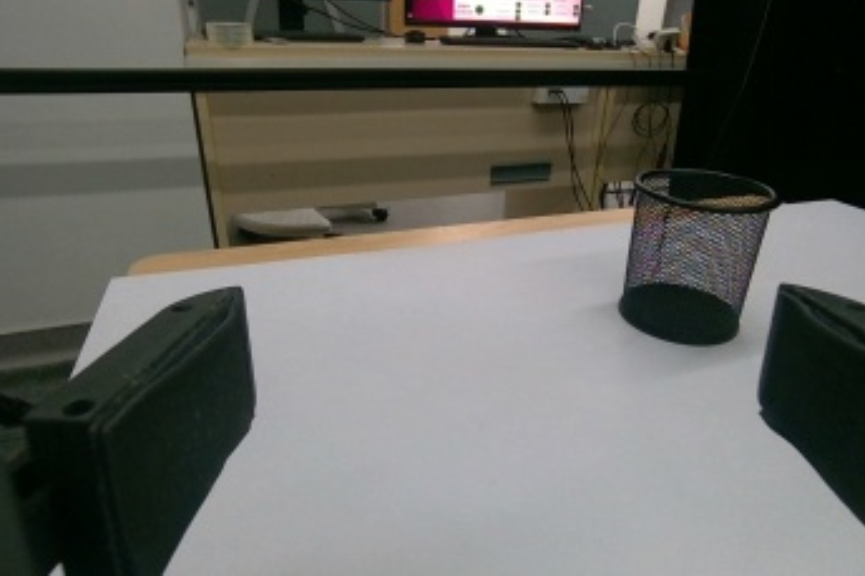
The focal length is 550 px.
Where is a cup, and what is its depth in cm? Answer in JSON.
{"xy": [697, 255], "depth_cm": 34.0}
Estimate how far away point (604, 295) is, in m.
0.429
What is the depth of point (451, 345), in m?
0.356
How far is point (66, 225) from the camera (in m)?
1.296
